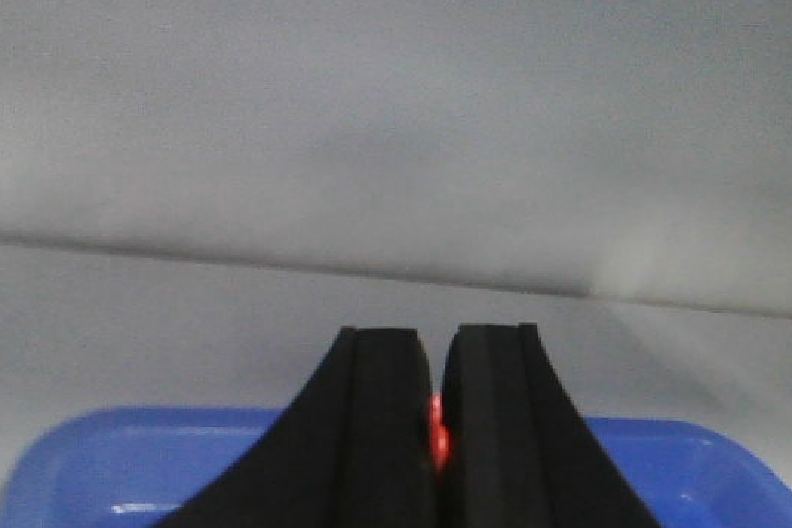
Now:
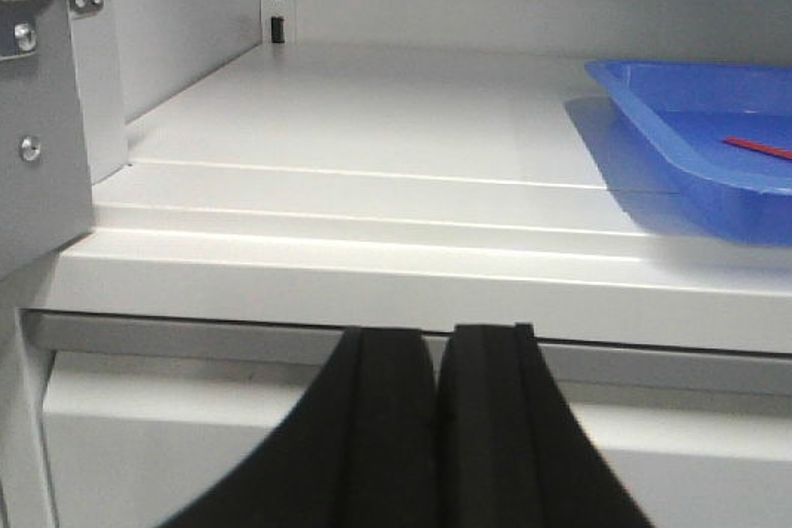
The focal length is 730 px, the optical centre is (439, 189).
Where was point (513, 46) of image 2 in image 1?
[36, 233]
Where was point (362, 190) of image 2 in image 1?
out of view
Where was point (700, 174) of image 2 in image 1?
out of view
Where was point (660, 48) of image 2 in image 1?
[265, 248]
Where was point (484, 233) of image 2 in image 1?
out of view
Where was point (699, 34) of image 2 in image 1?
[317, 235]
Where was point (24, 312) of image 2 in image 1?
out of view
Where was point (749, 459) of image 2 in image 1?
out of view
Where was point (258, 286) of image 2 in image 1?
out of view
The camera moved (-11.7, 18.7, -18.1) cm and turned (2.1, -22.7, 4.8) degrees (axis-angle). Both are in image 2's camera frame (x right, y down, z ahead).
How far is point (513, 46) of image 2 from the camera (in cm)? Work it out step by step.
In image 1: (36, 233)
Lens distortion: small
With the camera's turn undone = (36, 233) rotated by (-2.1, 22.7, -4.8) degrees = (364, 272)
Parallax in y = 272 - 46 = 226 px
Pixels from centre = 272 - 189 = 83 px
Depth = (focal length · move down - pixels from centre · move ahead) / parallax = (730 · 18.7 - 83 · (-18.1)) / 226 = (13651 - (-1502.3)) / 226 = 15153.3 / 226 = 67.0 cm
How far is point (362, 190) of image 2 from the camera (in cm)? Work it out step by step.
In image 1: out of view, so can't triangulate
Depth by eye ≈ 32.0 cm
